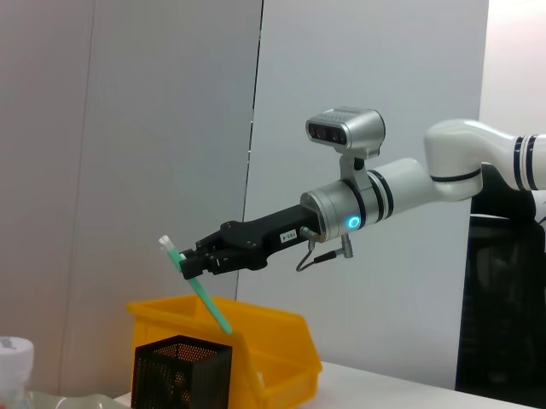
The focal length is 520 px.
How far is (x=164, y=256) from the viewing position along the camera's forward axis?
0.785 meters

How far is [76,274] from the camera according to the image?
0.641m

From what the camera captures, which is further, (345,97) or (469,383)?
(469,383)

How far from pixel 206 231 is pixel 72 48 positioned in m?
0.375

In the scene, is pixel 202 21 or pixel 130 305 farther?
pixel 202 21

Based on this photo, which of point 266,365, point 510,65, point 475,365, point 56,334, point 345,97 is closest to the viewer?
point 56,334

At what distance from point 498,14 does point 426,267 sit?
1982mm

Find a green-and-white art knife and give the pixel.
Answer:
[197,285]

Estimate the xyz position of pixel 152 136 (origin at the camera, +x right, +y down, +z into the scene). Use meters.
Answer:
(-0.163, -0.100, 0.743)

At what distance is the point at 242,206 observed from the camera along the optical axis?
3.228 feet

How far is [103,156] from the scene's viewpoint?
26.17 inches

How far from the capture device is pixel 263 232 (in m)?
0.512

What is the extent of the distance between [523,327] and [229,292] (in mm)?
1327

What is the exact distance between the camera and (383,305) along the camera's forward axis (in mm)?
905

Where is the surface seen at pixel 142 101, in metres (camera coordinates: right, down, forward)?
(-0.171, -0.145, 0.721)

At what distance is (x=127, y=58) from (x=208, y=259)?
334 millimetres

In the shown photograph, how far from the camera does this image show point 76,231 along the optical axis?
0.636 m

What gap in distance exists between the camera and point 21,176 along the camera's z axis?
1.854 feet
